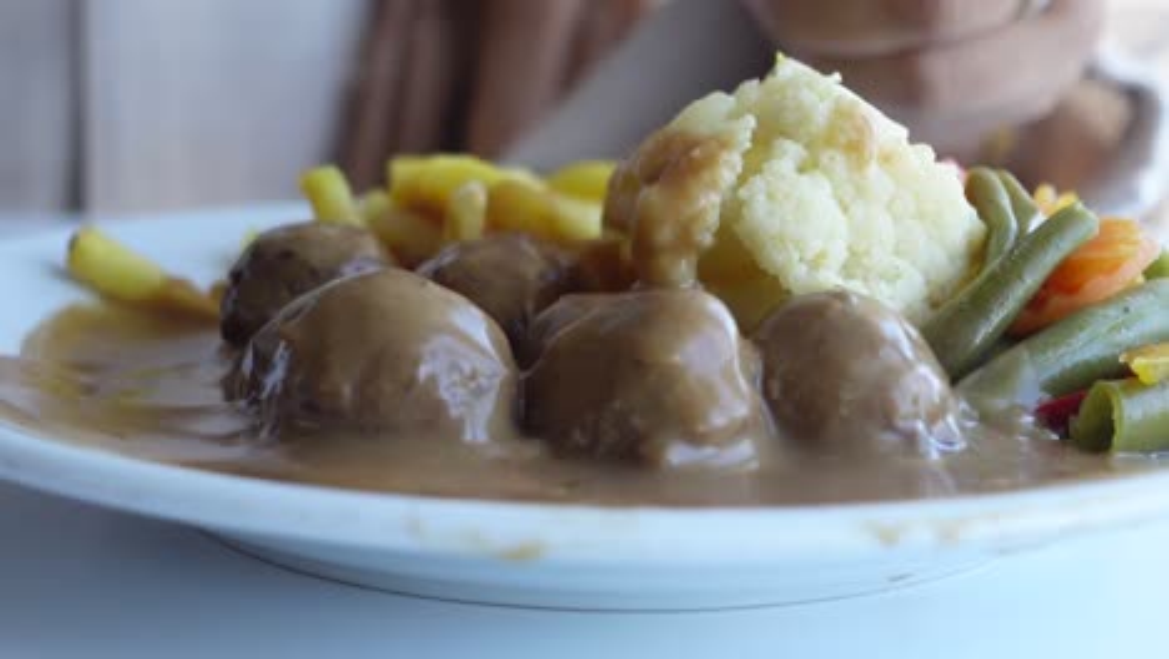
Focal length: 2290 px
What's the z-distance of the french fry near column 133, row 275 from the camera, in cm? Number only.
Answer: 44.9
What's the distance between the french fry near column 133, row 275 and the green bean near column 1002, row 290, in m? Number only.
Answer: 0.177
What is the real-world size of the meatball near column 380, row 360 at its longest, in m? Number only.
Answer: 0.038
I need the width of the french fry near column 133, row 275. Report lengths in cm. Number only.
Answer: 1.0
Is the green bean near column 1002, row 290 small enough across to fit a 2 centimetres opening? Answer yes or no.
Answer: Yes.
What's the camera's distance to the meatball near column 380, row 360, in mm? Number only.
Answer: 318
